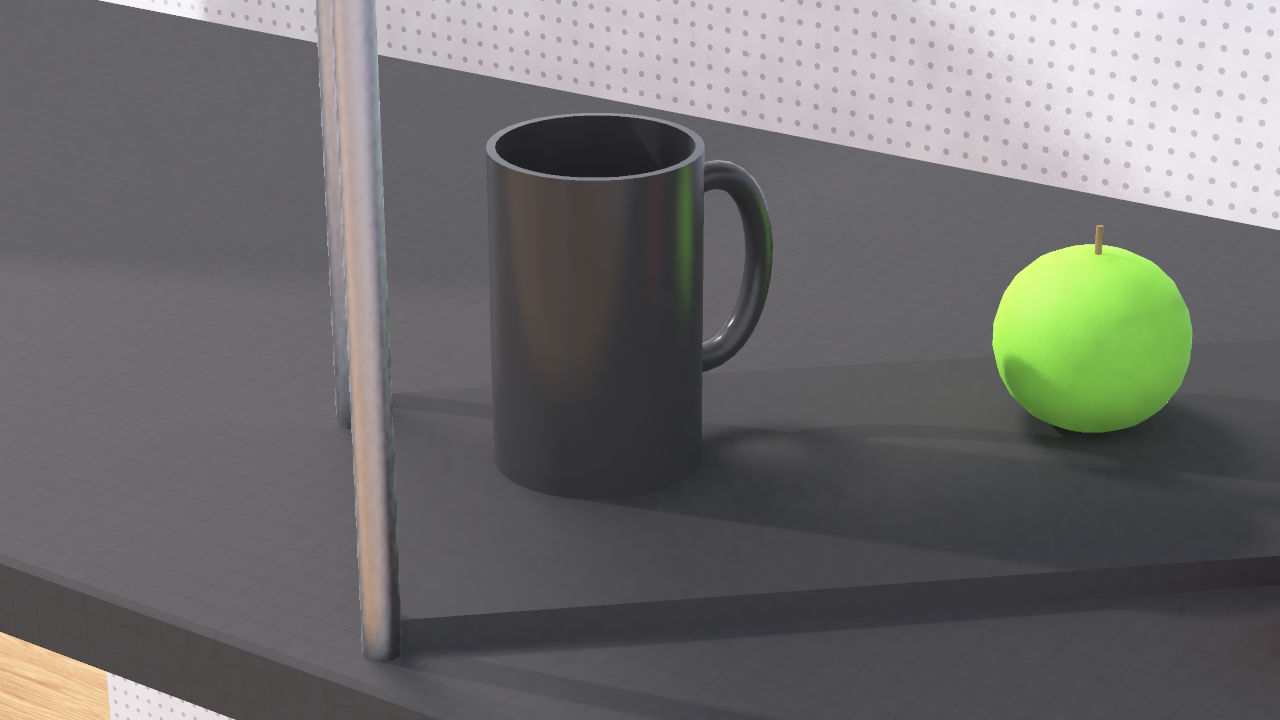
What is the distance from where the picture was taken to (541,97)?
4.335 feet

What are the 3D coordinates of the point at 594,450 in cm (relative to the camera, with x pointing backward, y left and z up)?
(-85.8, 1.5, -3.0)

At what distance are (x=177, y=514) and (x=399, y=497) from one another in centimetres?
7.7

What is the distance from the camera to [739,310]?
91.1cm

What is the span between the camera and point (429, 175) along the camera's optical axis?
3.962ft

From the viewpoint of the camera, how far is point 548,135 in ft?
2.90

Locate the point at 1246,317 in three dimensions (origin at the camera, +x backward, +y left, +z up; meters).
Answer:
(-1.043, -0.243, 0.017)

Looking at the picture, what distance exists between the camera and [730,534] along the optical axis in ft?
2.76

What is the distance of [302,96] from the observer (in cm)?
132.3

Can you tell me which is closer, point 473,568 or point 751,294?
point 473,568

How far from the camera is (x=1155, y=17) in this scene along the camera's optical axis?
1344 millimetres

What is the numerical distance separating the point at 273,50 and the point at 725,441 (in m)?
0.58

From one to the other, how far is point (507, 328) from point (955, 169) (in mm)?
413

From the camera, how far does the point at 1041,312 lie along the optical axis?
34.89 inches

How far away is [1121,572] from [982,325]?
23.0 cm

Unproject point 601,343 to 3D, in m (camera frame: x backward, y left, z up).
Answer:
(-0.843, 0.012, 0.005)

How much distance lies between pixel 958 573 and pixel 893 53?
26.23 inches

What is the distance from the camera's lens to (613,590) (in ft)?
2.64

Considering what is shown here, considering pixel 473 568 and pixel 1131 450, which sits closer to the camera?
pixel 473 568

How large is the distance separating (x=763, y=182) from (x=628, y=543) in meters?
0.39
